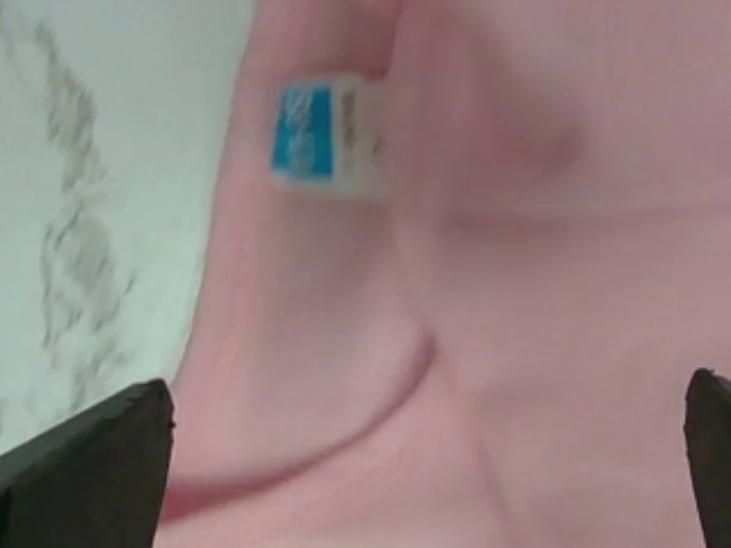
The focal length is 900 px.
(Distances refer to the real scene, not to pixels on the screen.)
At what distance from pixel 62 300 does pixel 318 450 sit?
7.0 cm

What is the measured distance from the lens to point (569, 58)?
0.19 m

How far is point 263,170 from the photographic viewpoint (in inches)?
8.03

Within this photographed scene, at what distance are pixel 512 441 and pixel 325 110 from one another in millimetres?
89

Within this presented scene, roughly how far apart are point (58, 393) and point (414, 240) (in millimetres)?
93

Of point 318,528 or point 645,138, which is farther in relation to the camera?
point 318,528

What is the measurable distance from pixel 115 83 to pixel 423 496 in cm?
12.0

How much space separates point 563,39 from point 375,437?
0.10 metres

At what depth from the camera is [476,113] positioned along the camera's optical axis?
19.8cm

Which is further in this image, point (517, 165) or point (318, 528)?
point (318, 528)

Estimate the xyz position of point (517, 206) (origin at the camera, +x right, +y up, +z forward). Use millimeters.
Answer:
(35, 15, 201)

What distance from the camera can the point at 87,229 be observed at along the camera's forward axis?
0.688 feet

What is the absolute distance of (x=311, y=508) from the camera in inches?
8.67

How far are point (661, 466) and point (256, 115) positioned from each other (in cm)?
12.6

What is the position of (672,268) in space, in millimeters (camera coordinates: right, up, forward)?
(71, 1, 202)

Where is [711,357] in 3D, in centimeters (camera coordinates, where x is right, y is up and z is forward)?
(8.2, -2.0, 20.5)

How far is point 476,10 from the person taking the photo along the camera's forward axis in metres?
0.19

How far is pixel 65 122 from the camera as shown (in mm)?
205

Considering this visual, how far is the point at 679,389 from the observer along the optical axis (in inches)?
8.16

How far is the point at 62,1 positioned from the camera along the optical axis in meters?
0.20
